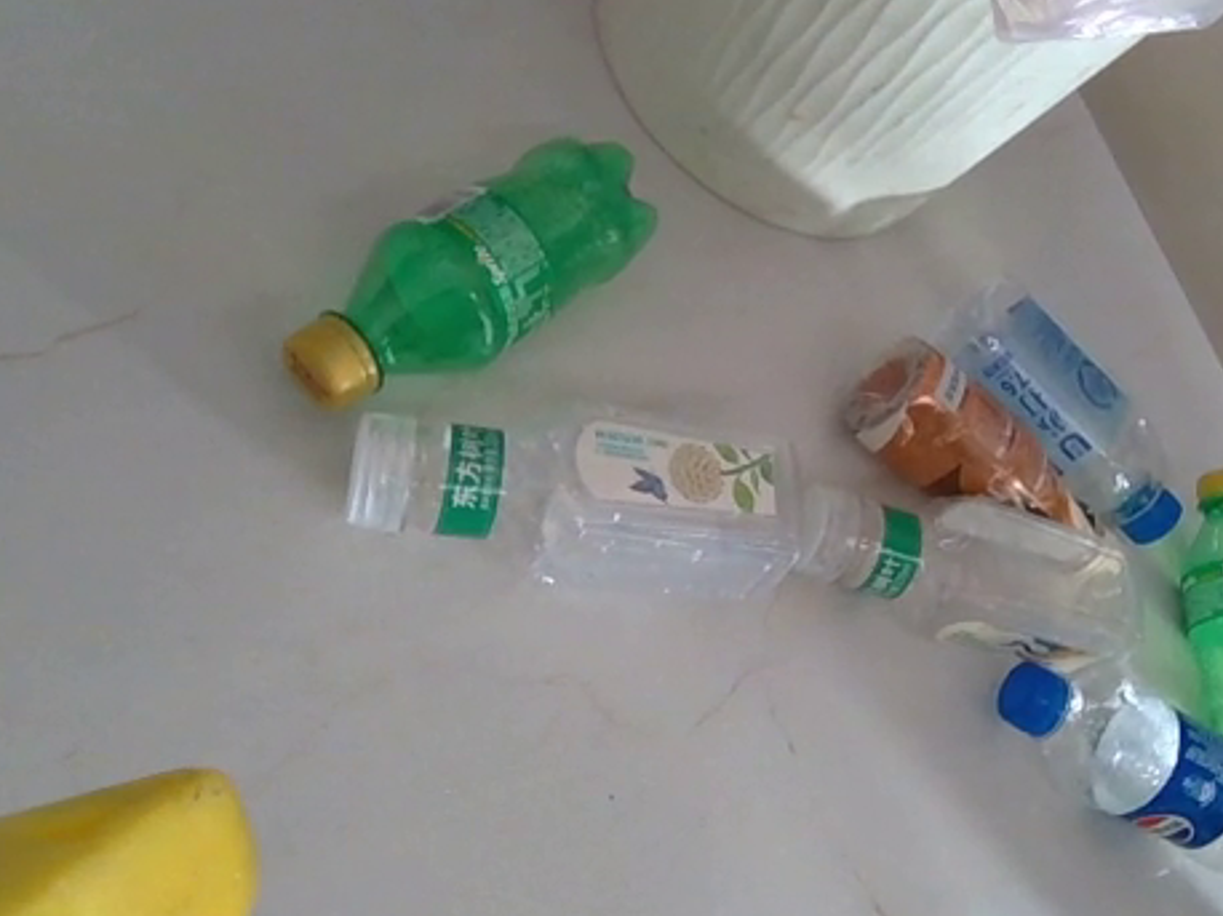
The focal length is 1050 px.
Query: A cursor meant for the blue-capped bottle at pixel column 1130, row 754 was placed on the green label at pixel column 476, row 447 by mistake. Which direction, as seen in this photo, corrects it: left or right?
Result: right
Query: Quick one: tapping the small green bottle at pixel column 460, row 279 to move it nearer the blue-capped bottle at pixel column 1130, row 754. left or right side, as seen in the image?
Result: left
